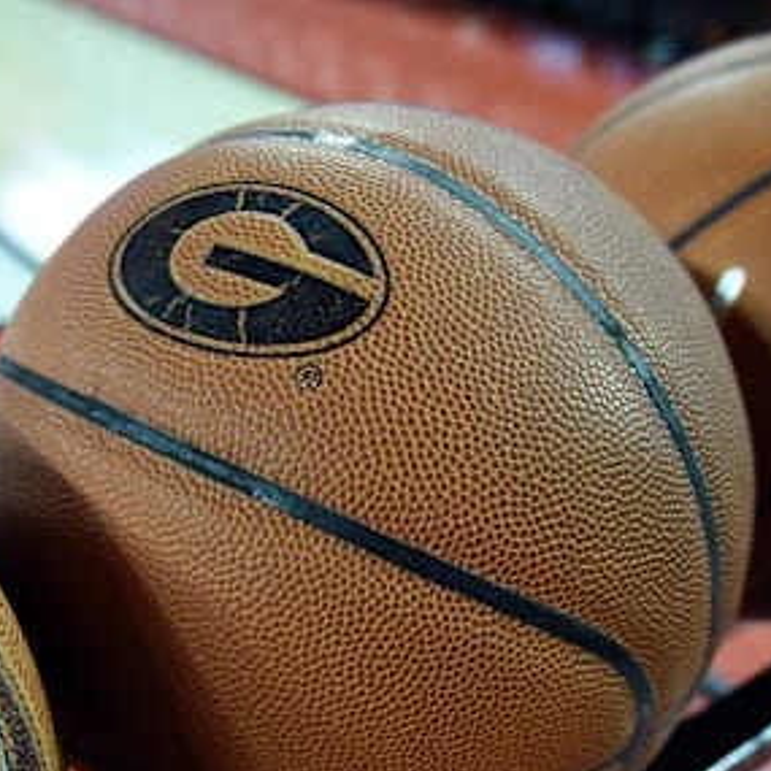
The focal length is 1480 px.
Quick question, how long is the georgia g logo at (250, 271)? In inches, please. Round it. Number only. 3
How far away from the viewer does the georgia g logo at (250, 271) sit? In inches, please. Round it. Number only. 17
